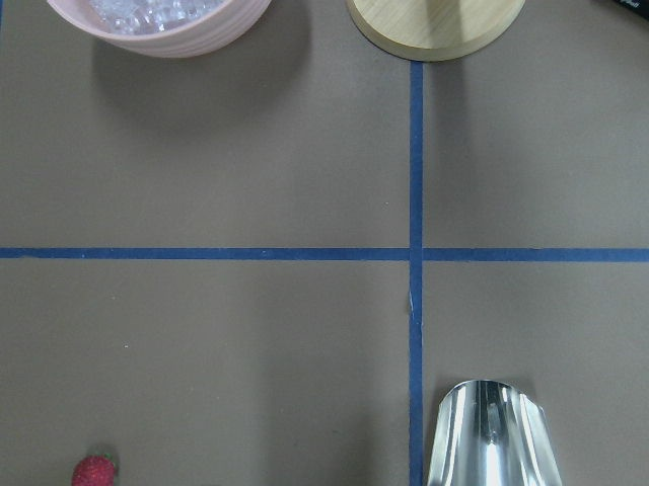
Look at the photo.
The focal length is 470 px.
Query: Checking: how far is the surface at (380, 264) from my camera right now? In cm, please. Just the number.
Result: 37.0
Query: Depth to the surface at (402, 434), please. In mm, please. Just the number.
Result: 355
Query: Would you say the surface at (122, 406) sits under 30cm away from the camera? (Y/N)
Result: N.
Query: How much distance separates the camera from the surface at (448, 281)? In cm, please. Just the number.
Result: 36.0
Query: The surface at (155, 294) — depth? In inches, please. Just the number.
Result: 15.7
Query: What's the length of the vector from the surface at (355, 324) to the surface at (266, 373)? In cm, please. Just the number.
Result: 8.2
